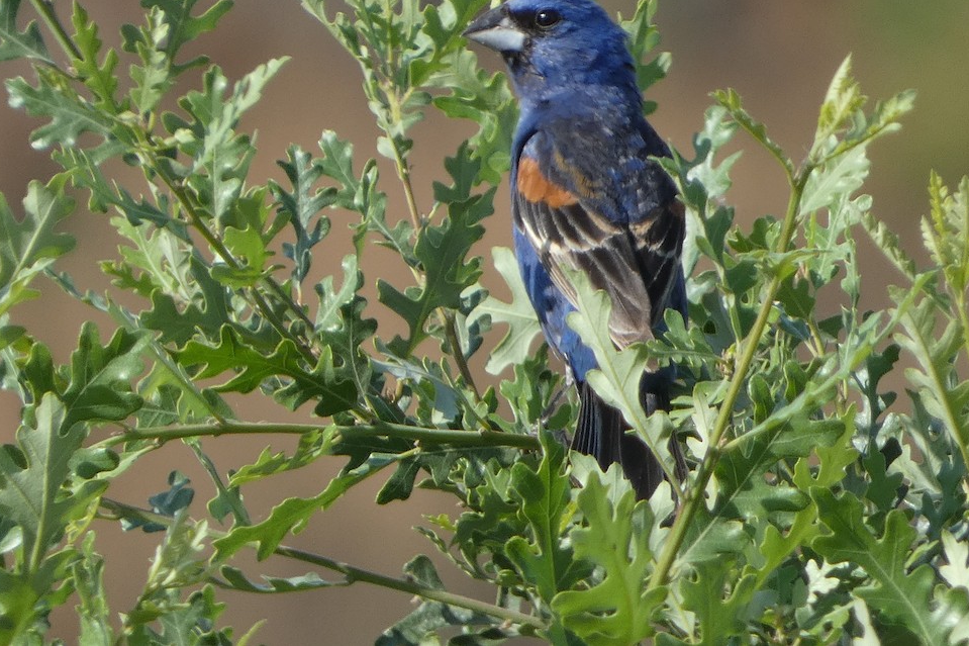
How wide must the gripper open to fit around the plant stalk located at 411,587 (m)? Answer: 0.003 meters.
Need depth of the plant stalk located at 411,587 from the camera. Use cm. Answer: 57.0 centimeters.
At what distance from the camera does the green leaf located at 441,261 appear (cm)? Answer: 62.0 centimeters.
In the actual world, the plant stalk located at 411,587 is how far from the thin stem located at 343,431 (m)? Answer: 0.045 meters.
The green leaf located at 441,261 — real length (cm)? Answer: 6.1 centimeters.
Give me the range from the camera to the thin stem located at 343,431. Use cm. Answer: 57.3 centimeters.
